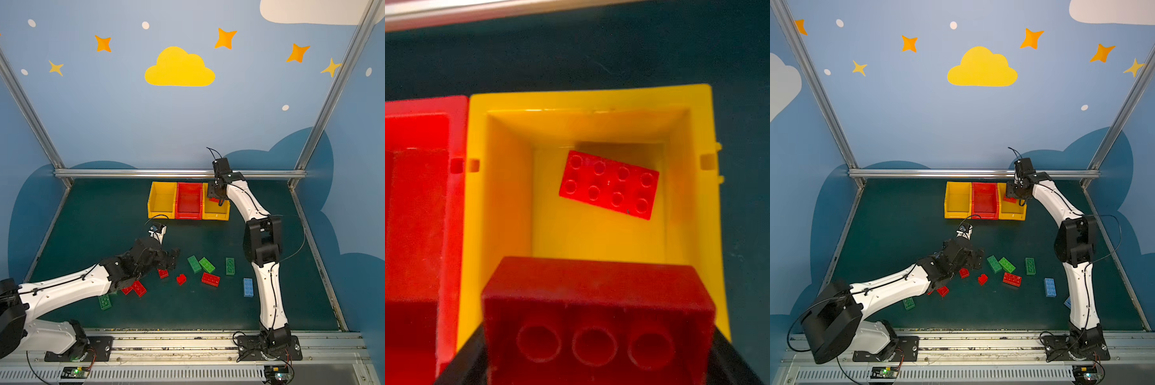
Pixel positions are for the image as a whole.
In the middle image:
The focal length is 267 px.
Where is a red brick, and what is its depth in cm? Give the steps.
Location: (596, 295)
Opposite edges: (484, 320), (712, 338)
Apparent span = √((712 − 484)² + (338 − 320)²) = 229 px
Actual span ≈ 5.8 cm
Distance = focal length × actual span ÷ apparent span = 267 × 5.8 ÷ 229 = 6.8 cm
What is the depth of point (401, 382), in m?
0.16
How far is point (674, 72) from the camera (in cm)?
20.3
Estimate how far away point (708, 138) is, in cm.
12.1
